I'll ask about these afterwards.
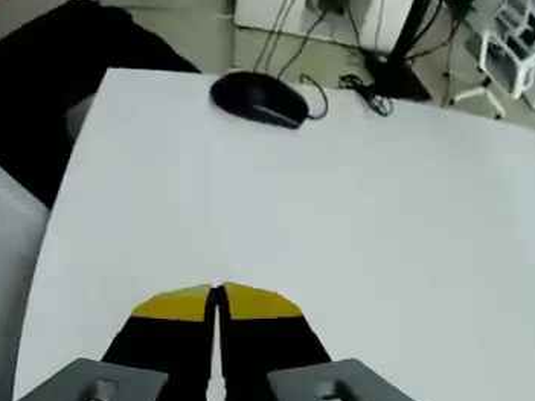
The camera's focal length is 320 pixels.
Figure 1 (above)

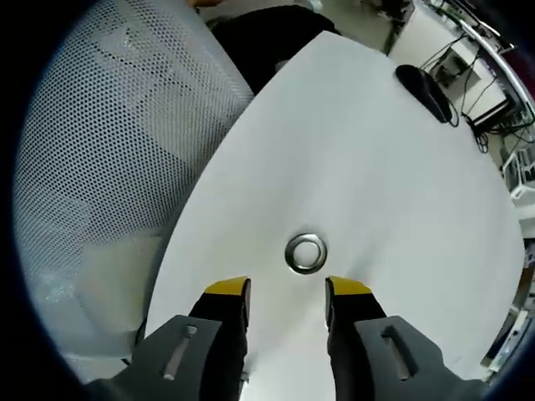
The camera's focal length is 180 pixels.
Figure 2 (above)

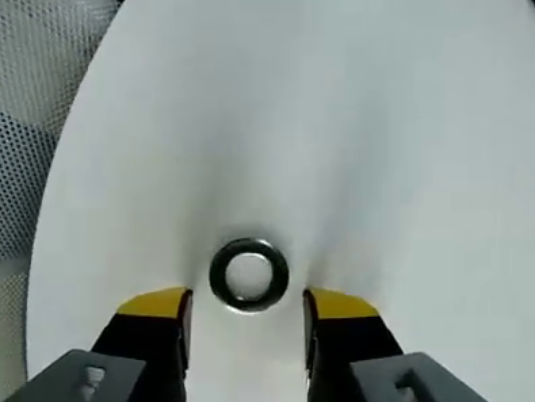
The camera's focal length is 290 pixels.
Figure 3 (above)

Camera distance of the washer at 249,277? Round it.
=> Around 13 cm.
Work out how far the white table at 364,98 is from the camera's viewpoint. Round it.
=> Around 14 cm.
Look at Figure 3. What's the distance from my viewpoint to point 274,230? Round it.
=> Around 13 cm.
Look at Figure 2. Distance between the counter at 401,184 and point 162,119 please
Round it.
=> Around 25 cm.
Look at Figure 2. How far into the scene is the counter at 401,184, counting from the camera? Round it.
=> Around 15 cm.
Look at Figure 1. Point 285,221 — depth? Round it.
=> Around 30 cm.
